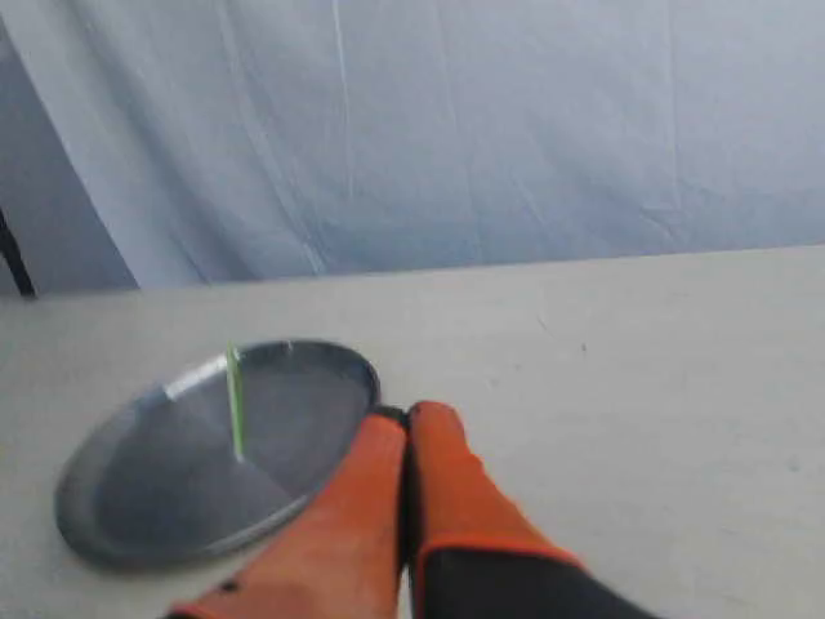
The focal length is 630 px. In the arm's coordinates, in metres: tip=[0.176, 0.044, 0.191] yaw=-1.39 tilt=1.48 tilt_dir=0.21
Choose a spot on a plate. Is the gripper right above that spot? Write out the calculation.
Plate: at (156, 479)
Where the gripper would land: below the picture
Error right in the picture ≈ -0.256 m
Error up in the picture ≈ 0.289 m
Picture right, in the arm's axes = (cos(yaw), sin(yaw)) = (cos(-1.39), sin(-1.39)) = (0.180, -0.984)
Picture up, in the arm's axes = (-sin(yaw), cos(yaw)) = (0.984, 0.180)
Move = error right · picture right + error up · picture up = -0.256 · (0.180, -0.984) + 0.289 · (0.984, 0.180) = (0.238, 0.304) m
Target = tip + move = (0.176, 0.044) + (0.238, 0.304) = (0.414, 0.348) m
Length of the move = √(0.238² + 0.304²) = 0.386 m
Lined up (within 0.02 m)? 0.386 ≥ 0.02, so no
